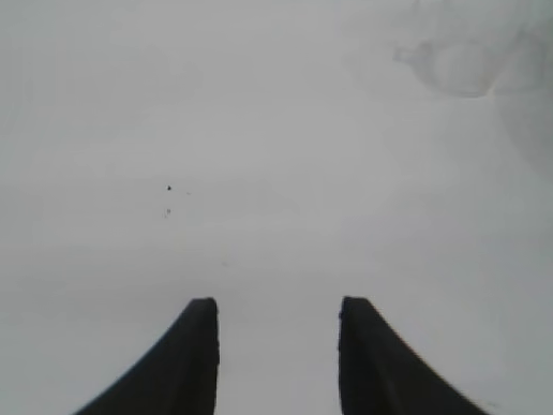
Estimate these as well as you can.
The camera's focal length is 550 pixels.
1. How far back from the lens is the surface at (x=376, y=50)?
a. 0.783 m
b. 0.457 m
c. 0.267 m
b
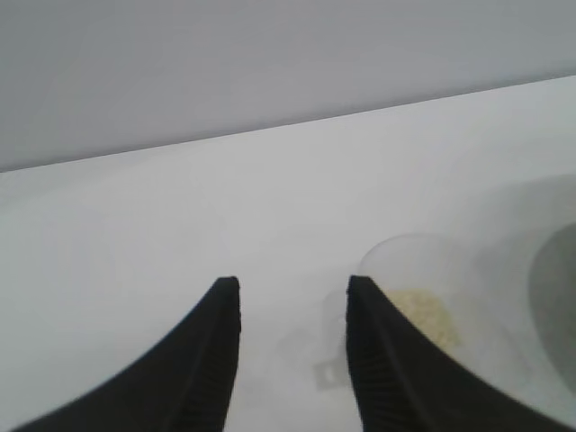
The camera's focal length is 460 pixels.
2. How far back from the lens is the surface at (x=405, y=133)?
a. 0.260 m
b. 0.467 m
b
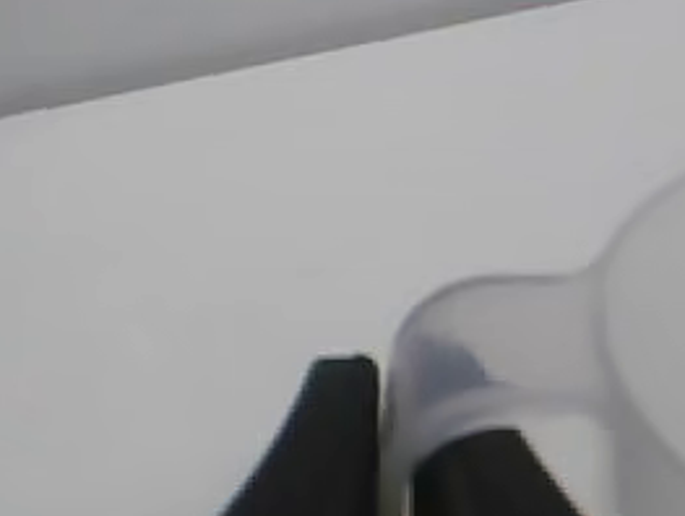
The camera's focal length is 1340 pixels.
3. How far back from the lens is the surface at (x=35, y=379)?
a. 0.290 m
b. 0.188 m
a
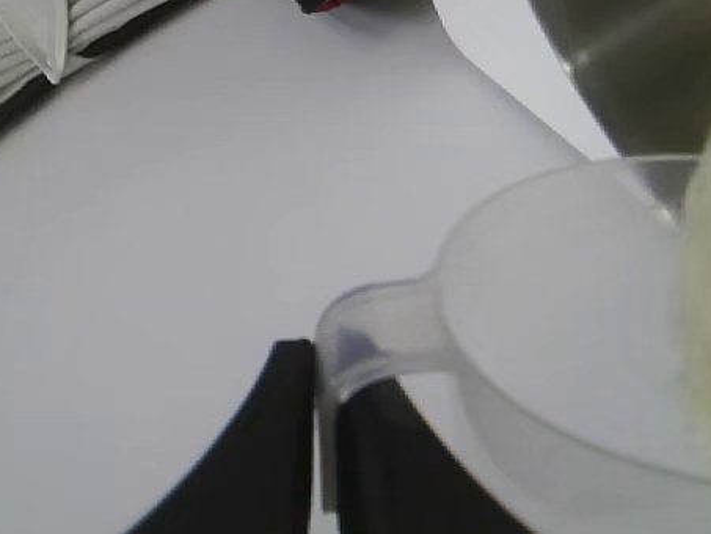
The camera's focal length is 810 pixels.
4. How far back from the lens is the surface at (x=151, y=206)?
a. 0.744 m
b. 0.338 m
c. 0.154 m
a
